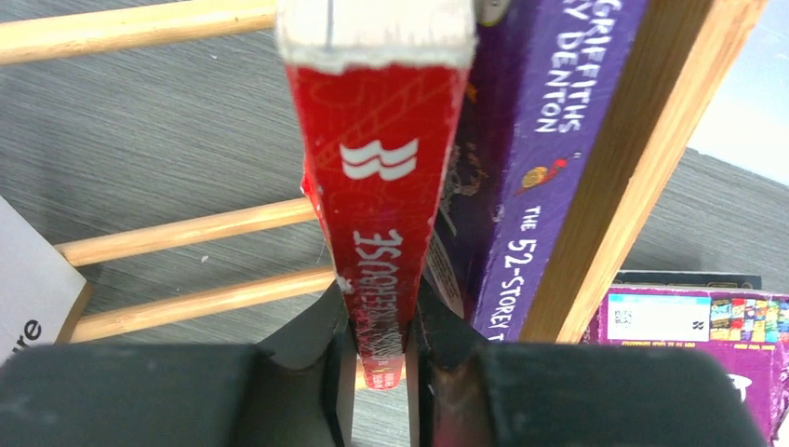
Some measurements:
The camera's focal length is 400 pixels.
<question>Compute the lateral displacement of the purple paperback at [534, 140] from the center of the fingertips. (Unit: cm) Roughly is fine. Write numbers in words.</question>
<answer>Right: three centimetres</answer>
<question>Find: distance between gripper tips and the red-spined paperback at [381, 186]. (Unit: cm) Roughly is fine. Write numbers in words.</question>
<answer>Nine centimetres</answer>
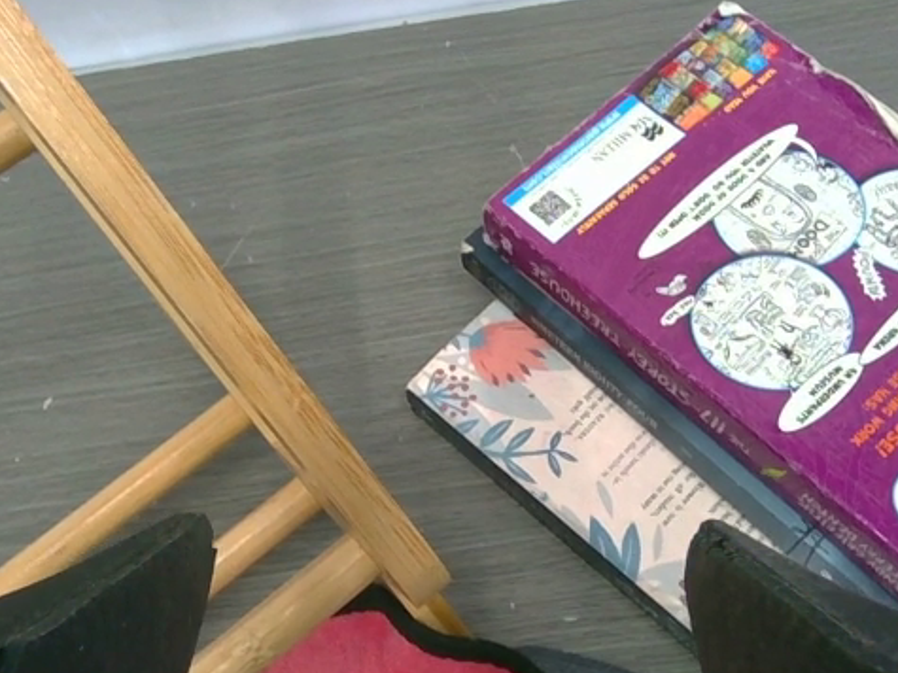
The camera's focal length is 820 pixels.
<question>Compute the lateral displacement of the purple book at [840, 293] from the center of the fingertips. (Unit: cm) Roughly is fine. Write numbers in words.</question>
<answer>Right: thirteen centimetres</answer>
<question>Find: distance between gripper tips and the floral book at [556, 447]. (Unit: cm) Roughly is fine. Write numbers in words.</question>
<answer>Sixteen centimetres</answer>
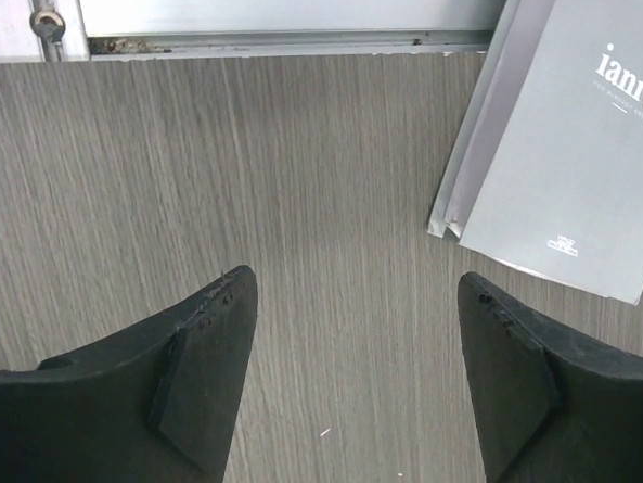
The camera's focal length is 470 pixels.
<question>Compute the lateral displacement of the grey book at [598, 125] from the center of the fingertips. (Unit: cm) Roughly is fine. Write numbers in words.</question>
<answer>Right: fourteen centimetres</answer>
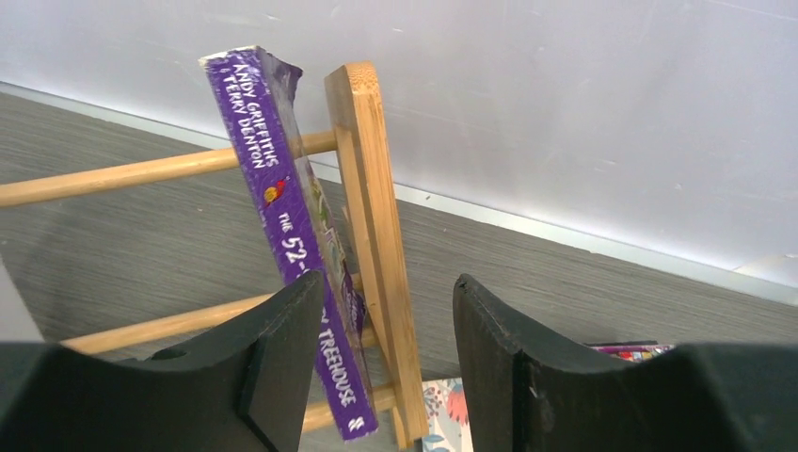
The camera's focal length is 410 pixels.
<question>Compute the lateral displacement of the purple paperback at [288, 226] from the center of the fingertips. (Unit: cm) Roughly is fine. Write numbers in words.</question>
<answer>Left: four centimetres</answer>
